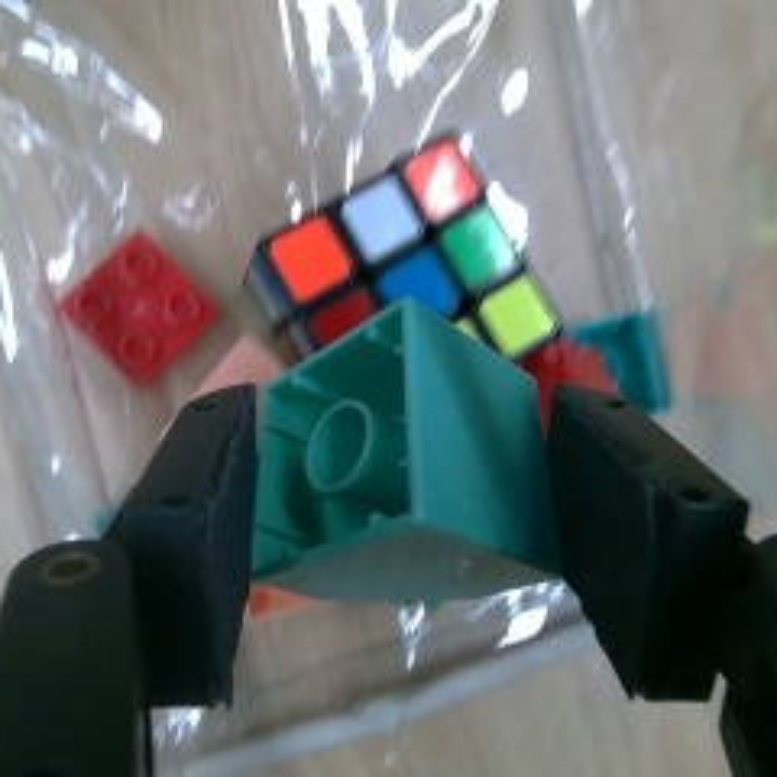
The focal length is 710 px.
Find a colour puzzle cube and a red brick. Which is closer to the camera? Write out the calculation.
Colour puzzle cube: at (406, 244), depth: about 16.1 cm
Red brick: at (144, 309), depth: about 18.8 cm
Depths: 16.1 < 18.8
Closer to the camera: colour puzzle cube
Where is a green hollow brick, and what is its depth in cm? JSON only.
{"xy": [396, 464], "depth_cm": 8.0}
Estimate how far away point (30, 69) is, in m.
0.201
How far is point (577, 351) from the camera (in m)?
0.183
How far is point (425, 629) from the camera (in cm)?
22.3
